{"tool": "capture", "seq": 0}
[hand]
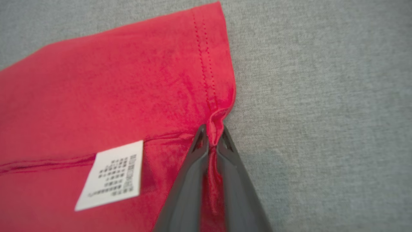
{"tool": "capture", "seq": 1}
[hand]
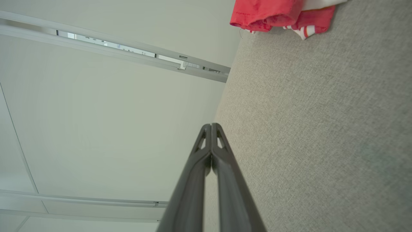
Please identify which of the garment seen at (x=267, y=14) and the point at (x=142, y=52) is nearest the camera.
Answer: the garment seen at (x=267, y=14)
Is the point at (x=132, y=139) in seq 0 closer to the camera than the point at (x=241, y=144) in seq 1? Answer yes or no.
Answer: yes
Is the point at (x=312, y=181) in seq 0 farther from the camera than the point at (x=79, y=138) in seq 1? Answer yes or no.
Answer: no
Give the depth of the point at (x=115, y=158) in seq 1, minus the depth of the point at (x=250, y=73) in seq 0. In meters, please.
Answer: 0.78 m
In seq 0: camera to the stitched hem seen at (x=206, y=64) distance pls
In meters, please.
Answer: 0.10 m
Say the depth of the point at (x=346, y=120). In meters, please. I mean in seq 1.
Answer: 0.13 m
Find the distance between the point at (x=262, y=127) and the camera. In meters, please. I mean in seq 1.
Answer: 0.23 m
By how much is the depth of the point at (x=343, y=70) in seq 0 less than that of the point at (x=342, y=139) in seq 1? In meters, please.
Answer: 0.04 m
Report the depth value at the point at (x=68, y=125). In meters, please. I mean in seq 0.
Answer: 0.10 m
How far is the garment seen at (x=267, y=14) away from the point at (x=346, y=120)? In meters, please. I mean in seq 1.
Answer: 0.13 m
